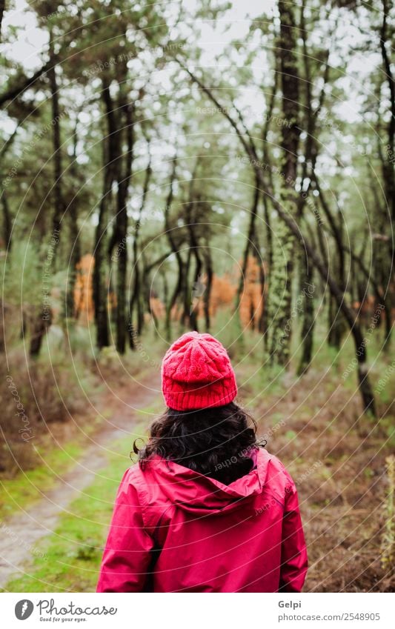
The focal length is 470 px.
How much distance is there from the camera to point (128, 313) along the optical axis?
1684 centimetres

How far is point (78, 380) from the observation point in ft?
27.8

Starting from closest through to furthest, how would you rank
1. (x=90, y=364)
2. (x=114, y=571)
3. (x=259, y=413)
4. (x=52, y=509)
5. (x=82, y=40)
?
(x=114, y=571) → (x=52, y=509) → (x=82, y=40) → (x=259, y=413) → (x=90, y=364)

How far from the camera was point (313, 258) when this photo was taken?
23.6 ft

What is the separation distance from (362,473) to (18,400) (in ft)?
14.7

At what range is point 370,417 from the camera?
23.0 ft

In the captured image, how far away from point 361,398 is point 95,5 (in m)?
6.57

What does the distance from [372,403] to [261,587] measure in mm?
5523

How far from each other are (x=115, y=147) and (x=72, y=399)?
278 inches

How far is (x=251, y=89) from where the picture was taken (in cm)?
865

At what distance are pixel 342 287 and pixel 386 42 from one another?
694 centimetres

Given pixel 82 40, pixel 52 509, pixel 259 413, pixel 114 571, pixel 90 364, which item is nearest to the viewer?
pixel 114 571

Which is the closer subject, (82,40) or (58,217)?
(82,40)

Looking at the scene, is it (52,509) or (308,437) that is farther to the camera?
(308,437)

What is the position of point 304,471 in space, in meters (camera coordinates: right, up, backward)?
(1.33, -1.94, -5.79)

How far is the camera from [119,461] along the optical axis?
627 cm

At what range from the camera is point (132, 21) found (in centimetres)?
530

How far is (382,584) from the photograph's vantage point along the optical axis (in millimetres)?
3383

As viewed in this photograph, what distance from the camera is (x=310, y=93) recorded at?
29.8 feet

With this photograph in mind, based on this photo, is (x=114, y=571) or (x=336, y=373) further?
(x=336, y=373)

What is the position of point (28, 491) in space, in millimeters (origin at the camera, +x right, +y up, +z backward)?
(-1796, -1883, -4977)

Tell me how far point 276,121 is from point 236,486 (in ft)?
26.5

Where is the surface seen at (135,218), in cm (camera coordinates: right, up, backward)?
(-206, 320, -1566)
